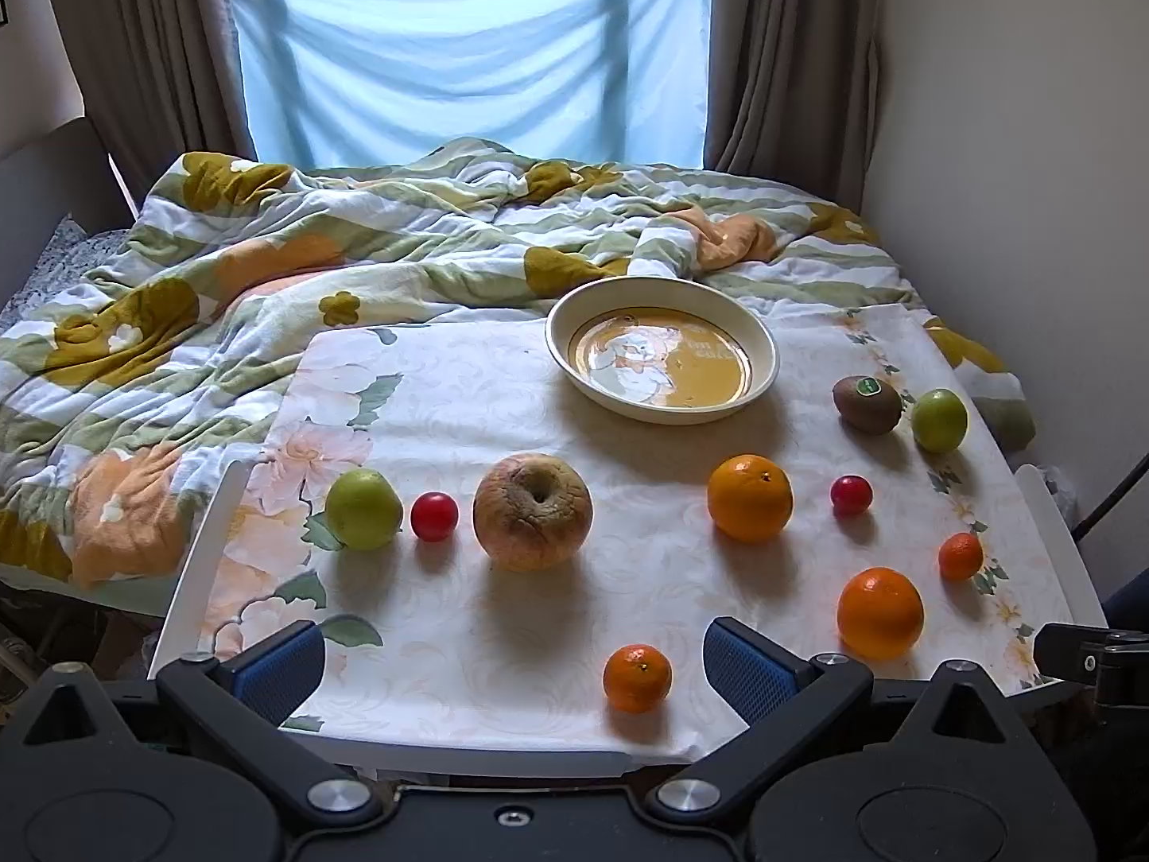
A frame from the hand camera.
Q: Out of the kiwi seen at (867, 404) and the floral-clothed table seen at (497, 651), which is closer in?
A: The floral-clothed table, I think.
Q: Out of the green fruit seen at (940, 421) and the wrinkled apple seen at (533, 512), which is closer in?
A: The wrinkled apple, I think.
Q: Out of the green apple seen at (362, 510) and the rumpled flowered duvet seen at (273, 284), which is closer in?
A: The green apple, I think.
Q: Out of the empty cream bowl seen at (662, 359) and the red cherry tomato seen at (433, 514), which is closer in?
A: The red cherry tomato, I think.
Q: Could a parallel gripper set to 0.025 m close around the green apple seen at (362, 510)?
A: No
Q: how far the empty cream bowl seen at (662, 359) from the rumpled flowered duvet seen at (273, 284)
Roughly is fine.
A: ~28 in
